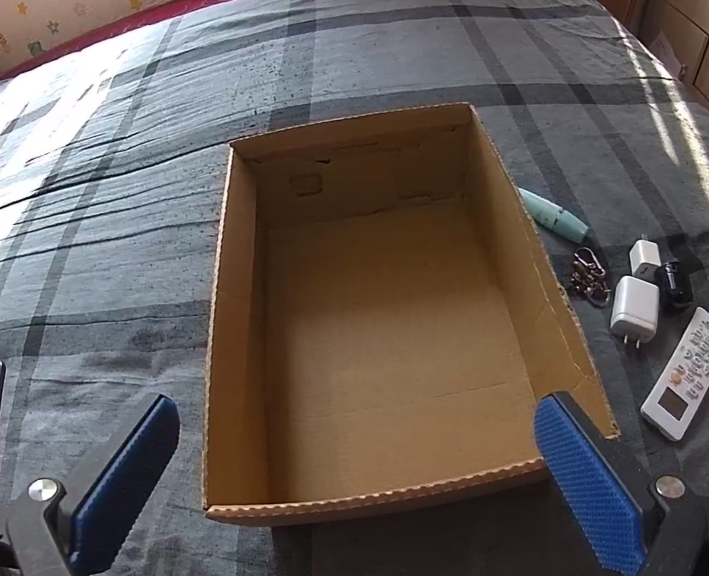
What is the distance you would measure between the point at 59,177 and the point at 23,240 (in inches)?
5.26

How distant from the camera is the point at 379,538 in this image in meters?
0.269

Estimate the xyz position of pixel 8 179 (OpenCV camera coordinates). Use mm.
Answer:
(-652, -198, 595)

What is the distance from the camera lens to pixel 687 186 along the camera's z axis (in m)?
0.401

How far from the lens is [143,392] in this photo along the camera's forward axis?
1.160 ft

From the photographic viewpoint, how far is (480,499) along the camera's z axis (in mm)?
274

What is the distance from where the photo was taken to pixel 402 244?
0.405 m

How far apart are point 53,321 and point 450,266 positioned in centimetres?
44.2

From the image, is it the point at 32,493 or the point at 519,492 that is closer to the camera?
the point at 32,493

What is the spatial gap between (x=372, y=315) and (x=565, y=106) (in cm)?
40.7

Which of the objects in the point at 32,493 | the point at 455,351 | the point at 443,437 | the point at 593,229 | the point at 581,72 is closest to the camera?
the point at 32,493

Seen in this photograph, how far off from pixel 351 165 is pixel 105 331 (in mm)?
303

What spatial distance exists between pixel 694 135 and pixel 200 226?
67.3cm

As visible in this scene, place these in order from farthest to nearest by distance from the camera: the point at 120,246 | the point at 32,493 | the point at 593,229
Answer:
the point at 120,246 > the point at 593,229 > the point at 32,493

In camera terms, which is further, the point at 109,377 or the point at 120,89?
the point at 120,89

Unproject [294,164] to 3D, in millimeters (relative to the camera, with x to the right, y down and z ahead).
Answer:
(-55, -111, 375)

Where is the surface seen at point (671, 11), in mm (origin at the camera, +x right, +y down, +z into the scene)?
(1098, -937, 935)

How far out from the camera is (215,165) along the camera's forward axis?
1.680 ft

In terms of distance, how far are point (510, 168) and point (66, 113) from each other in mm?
825

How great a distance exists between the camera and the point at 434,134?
360 millimetres

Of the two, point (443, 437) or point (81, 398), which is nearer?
point (443, 437)

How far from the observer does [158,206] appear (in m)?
0.490

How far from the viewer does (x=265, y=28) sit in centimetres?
71.5
